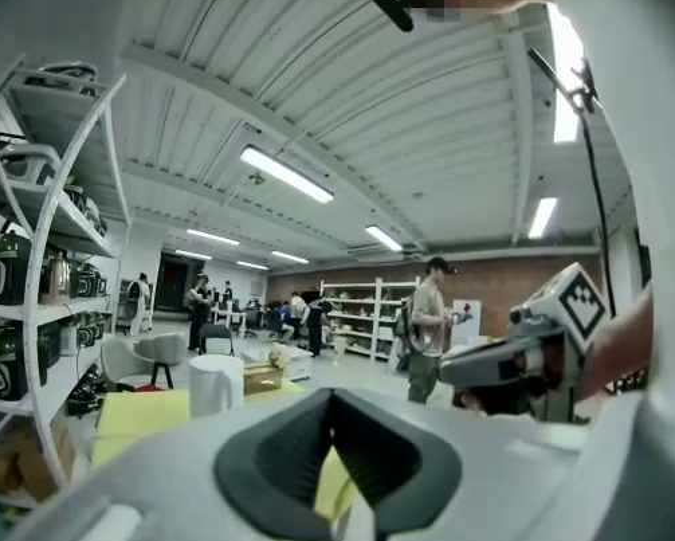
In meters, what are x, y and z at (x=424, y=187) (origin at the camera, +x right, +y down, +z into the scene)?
(1.216, -1.171, 2.661)

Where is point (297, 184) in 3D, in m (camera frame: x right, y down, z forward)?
(-0.451, -0.995, 2.230)

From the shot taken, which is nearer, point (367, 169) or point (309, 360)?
point (367, 169)

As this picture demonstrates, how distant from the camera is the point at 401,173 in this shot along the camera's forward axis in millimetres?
2471

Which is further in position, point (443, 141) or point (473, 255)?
point (473, 255)

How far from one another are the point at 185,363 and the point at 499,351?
3797 millimetres

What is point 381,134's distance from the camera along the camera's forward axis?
1.897m

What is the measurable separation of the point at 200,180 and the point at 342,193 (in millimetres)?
2253

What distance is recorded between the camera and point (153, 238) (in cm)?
417.4

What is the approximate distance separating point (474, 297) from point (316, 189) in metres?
3.824

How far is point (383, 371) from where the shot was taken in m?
3.696

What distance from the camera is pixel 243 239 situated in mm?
5068

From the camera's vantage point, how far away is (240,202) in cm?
328.8

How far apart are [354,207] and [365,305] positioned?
2626mm

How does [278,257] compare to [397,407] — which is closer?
[397,407]

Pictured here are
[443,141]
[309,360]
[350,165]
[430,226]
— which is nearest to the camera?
[443,141]

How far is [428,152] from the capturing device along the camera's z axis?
2.038 metres

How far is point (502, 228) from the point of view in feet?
10.966

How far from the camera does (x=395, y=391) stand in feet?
8.901

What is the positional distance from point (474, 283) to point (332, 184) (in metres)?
3.549

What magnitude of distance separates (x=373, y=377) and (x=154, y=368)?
10.508ft

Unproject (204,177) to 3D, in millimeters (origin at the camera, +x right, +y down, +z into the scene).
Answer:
(-1988, -1458, 2618)

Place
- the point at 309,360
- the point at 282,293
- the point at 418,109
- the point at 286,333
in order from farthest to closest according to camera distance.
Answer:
the point at 282,293 > the point at 286,333 > the point at 309,360 > the point at 418,109
